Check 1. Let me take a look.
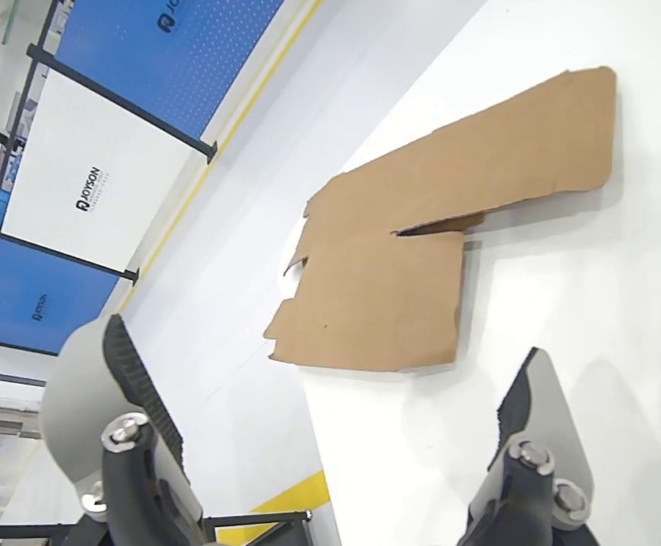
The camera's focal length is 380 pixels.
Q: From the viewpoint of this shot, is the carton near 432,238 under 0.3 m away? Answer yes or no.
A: Yes
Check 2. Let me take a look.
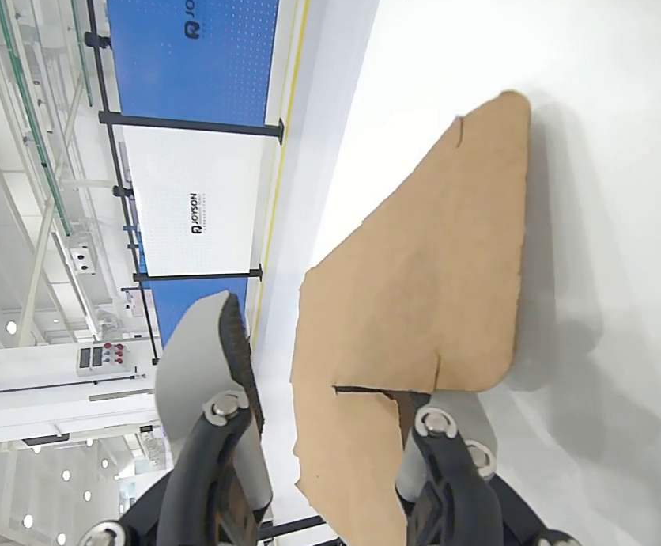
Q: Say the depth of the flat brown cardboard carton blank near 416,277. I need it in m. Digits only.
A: 0.13
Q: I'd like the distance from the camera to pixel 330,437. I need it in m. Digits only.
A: 0.19
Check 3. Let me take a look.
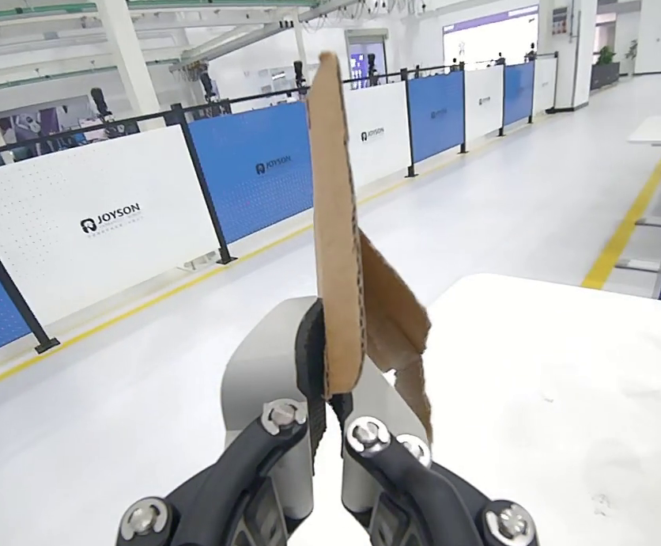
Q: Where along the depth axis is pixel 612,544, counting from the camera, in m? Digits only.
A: 0.27
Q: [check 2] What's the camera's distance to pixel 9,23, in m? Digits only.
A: 3.84
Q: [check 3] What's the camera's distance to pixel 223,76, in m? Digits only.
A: 6.17
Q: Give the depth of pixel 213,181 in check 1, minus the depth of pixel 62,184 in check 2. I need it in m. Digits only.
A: -1.92
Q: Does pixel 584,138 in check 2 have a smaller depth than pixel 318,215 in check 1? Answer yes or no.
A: Yes
